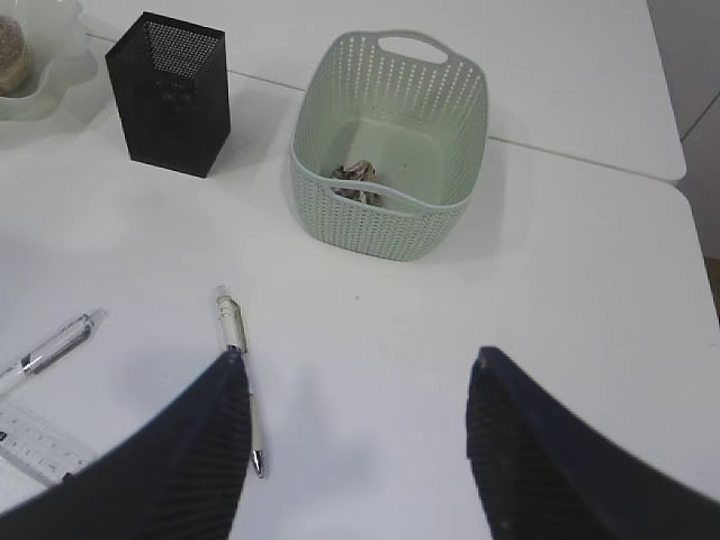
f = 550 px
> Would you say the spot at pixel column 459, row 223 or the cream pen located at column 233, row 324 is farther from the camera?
spot at pixel column 459, row 223
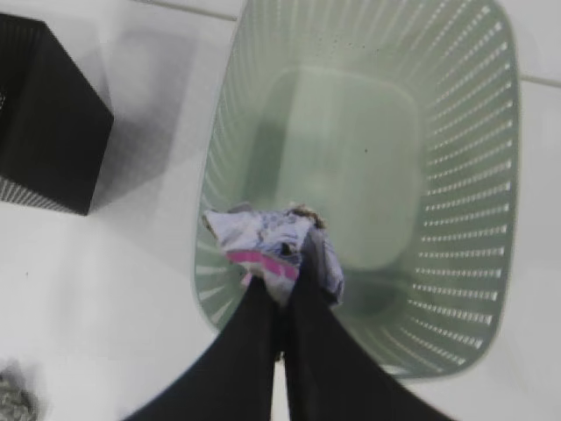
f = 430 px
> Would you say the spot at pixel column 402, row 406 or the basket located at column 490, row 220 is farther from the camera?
basket located at column 490, row 220
